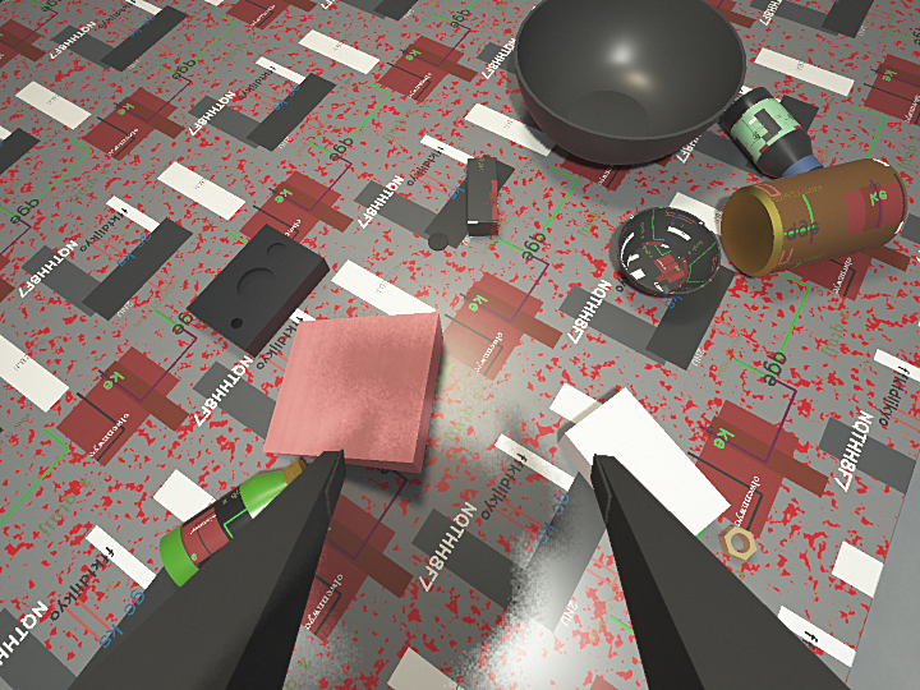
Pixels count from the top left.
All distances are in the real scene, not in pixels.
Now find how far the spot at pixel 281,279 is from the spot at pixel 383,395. about 147 mm
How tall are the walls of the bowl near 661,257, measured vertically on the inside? about 31 mm
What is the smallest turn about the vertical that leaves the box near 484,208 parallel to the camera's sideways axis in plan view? about 90°
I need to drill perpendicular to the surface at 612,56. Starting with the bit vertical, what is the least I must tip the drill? about 46°
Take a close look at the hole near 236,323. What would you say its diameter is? about 10 mm
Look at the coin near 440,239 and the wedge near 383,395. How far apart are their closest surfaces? about 84 mm
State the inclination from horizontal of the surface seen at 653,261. about 0°
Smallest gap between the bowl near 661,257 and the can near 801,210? about 22 mm
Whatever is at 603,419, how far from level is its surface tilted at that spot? about 0°
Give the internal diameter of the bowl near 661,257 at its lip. about 80 mm
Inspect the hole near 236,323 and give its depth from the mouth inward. about 11 mm
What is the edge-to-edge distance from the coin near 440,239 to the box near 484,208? about 19 mm
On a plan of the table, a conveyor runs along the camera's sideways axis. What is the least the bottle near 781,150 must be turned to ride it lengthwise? about 67°
